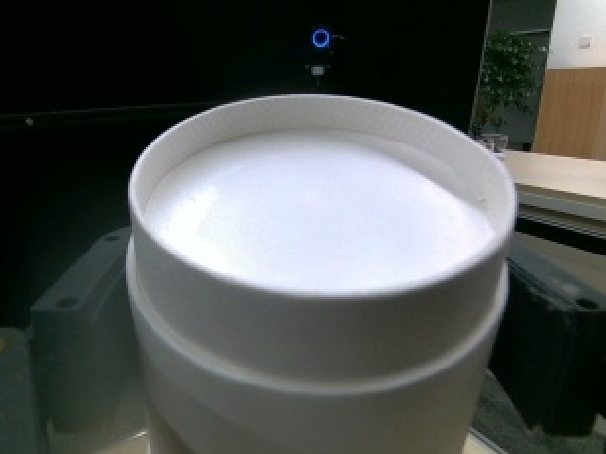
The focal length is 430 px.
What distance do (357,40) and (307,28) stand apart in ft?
0.559

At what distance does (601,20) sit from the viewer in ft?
13.188

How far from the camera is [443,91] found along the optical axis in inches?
47.36

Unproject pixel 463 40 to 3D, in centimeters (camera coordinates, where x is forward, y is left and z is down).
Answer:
(114.6, -41.4, -48.7)

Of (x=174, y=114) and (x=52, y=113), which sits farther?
(x=174, y=114)

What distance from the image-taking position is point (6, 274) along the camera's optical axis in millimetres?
1035

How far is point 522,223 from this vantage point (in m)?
1.117

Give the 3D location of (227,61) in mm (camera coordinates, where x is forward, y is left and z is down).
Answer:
(1247, 226, -491)

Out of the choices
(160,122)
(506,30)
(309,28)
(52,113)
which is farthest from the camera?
(506,30)

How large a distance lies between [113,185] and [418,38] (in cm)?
92.7

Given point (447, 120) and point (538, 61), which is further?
point (538, 61)

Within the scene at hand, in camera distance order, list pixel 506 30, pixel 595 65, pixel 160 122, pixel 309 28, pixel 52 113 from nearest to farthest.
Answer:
pixel 52 113
pixel 160 122
pixel 309 28
pixel 595 65
pixel 506 30

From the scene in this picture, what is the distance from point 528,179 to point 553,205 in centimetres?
17.8

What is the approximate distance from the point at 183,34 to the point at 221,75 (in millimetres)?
154

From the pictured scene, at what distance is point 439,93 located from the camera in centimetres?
120.9

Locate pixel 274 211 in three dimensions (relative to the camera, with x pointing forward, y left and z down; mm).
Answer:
(76, 5, -3)

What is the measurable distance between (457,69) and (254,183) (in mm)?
1238

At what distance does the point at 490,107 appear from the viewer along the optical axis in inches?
162.58

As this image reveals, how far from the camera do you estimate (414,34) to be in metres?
1.197

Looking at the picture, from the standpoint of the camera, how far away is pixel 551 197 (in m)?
1.366

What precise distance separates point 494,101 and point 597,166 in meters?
2.689

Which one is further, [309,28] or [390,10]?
[309,28]

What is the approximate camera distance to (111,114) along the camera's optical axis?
3.558 ft
